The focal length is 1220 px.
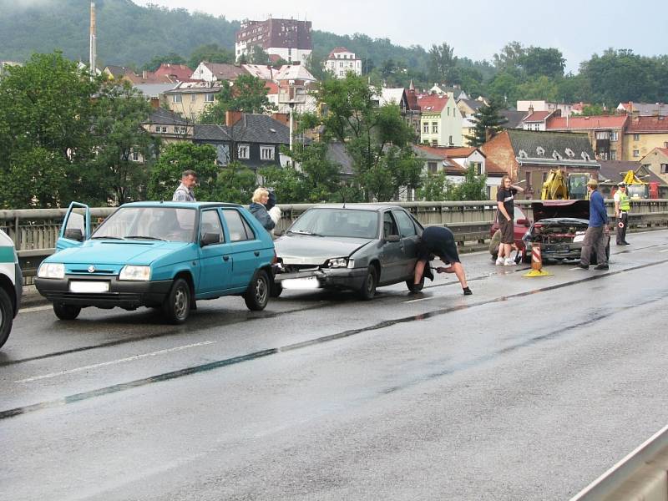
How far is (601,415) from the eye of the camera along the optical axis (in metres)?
8.59

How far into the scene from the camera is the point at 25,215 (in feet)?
57.7

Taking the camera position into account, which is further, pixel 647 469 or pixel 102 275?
pixel 102 275

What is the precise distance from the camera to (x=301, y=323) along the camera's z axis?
14781 millimetres

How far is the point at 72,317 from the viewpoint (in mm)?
14648

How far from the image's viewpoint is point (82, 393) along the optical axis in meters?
9.36

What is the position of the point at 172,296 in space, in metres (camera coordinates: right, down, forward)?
(-1.85, 0.52, 13.95)

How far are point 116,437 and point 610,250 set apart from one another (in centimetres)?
2626

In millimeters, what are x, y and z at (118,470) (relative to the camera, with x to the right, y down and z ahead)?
(-1189, 1212, 6711)

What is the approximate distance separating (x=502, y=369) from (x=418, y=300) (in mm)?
7238

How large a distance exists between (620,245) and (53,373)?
91.1ft

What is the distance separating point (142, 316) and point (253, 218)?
224cm

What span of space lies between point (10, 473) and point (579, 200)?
22269mm

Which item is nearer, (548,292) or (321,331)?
(321,331)

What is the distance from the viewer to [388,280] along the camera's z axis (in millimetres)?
18547

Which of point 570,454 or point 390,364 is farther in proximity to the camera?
point 390,364

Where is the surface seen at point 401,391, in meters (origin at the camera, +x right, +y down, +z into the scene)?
(0.53, 1.11, 9.57)

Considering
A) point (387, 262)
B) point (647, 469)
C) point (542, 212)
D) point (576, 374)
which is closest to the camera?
point (647, 469)

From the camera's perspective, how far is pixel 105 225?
15164 millimetres

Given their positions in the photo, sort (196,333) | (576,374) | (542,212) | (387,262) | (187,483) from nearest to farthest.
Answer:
(187,483) → (576,374) → (196,333) → (387,262) → (542,212)

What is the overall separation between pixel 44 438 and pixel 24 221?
10646 millimetres

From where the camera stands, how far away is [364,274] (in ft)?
58.1

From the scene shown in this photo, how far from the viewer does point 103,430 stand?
311 inches
